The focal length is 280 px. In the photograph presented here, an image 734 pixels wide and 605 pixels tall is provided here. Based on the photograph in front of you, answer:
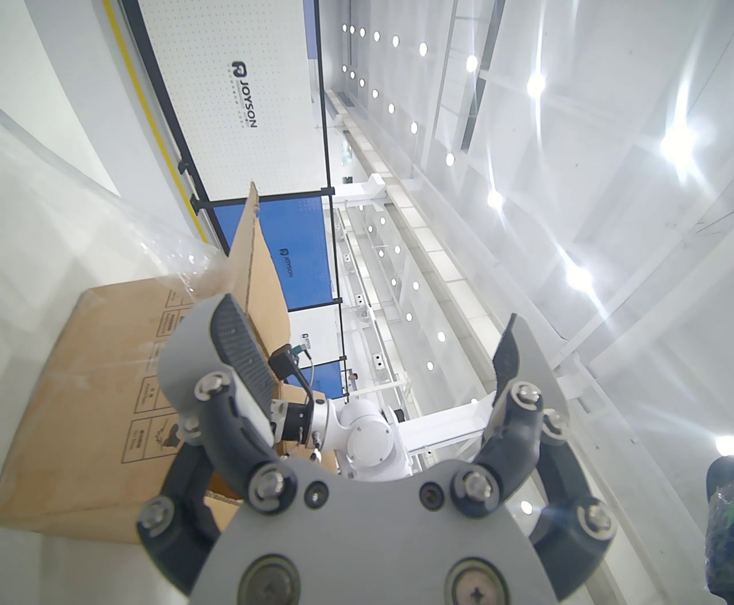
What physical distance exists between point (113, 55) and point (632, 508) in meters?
9.698

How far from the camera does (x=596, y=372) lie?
6108mm

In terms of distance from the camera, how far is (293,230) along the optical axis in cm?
268.0

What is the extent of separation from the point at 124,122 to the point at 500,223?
8.105 metres

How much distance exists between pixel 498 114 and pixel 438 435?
8366 mm

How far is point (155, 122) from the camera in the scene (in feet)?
5.524

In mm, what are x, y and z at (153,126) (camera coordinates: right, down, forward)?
(-1414, -1123, 1651)

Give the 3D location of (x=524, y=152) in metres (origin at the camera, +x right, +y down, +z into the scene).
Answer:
(3.705, -3.713, 6.594)

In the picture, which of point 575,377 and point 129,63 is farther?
point 575,377

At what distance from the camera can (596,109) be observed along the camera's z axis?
4896 mm

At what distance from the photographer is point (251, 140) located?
1996mm

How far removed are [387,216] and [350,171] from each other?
8.703 ft

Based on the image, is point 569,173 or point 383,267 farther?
point 383,267

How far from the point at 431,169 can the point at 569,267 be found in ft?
18.319

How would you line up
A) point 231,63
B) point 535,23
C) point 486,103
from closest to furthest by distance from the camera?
1. point 231,63
2. point 535,23
3. point 486,103

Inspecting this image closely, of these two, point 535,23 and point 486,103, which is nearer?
point 535,23

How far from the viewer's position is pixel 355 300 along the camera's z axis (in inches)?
357.40

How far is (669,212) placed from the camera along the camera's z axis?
4.364 m

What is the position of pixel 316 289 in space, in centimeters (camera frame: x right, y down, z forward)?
(-68.9, -15.5, 333.8)

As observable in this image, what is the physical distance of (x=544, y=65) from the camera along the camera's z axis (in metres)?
5.555

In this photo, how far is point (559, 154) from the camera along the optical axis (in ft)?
19.158

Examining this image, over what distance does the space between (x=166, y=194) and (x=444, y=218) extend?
8.543m

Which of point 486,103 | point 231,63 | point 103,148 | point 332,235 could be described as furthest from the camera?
point 486,103
